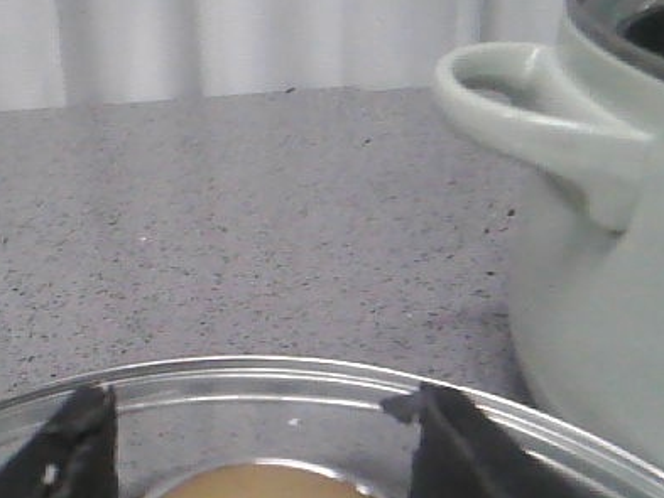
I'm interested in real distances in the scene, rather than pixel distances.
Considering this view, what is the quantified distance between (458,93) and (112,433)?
0.141m

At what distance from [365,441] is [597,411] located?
61mm

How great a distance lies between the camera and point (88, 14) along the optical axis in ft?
1.800

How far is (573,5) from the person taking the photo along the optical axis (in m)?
0.241

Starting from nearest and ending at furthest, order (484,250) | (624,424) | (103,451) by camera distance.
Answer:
(103,451) < (624,424) < (484,250)

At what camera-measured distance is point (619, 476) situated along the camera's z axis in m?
0.201

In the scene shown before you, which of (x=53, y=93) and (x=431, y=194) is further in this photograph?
(x=53, y=93)

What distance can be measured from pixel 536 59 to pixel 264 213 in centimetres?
21.0

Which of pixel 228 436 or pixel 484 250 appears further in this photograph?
pixel 484 250

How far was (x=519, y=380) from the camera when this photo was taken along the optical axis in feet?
1.025

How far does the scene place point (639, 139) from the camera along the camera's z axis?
195mm

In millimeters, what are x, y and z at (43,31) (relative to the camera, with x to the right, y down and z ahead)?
(-192, -145, 543)

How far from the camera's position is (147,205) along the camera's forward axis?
440mm

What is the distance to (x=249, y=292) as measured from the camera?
36.4 cm

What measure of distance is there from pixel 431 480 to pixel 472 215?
330mm

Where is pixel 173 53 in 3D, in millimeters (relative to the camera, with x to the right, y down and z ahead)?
(-111, -137, 575)

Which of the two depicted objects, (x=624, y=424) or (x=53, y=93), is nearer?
(x=624, y=424)

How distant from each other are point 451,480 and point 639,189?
11.8cm

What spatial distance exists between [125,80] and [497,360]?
364mm

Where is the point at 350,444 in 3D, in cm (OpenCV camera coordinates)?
(0.5, 5.3, 22.6)

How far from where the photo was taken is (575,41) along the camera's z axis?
0.747 feet

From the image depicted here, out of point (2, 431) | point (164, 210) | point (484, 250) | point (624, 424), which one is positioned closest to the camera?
point (2, 431)

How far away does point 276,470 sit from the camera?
0.354ft
